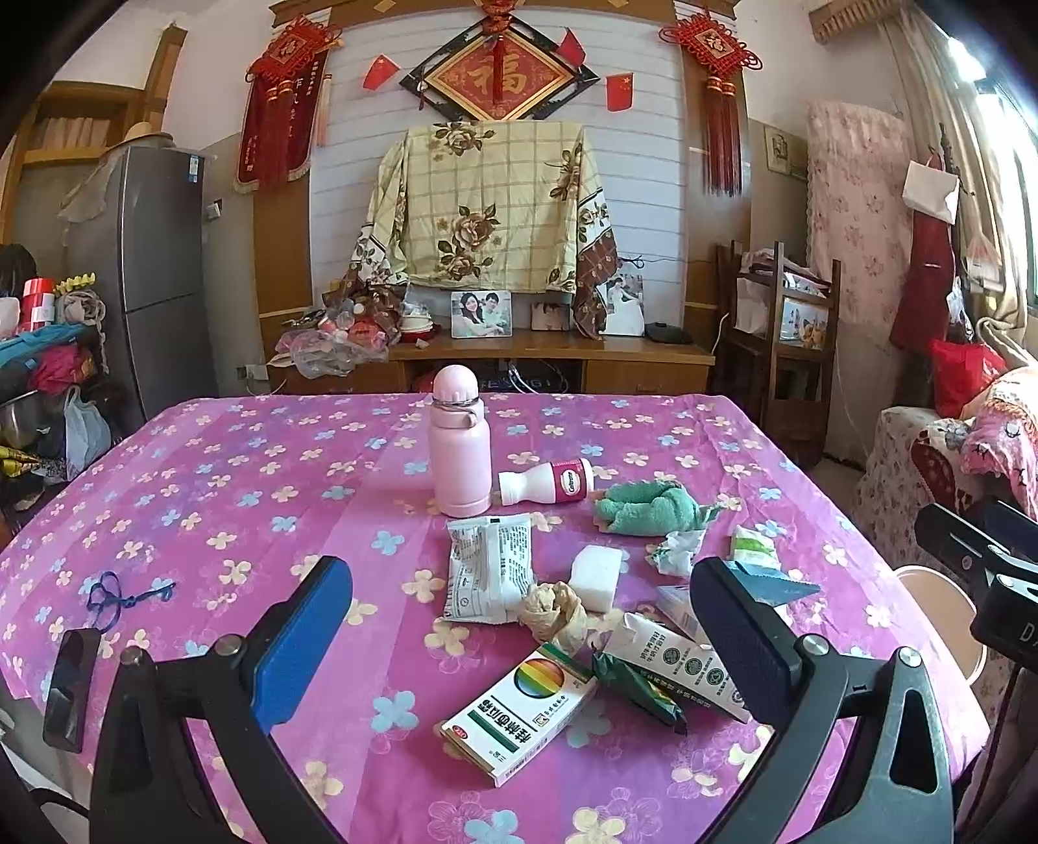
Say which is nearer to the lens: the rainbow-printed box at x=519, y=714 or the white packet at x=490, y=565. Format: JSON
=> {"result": "rainbow-printed box"}
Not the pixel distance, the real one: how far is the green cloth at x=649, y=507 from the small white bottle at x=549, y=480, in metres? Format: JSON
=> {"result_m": 0.117}
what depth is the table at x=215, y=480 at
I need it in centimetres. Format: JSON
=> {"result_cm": 50.0}
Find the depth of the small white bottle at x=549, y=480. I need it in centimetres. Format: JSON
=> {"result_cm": 45.2}
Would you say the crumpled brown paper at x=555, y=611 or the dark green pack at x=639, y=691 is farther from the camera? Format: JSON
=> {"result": "crumpled brown paper"}
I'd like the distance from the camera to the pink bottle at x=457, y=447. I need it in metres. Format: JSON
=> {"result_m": 0.410}
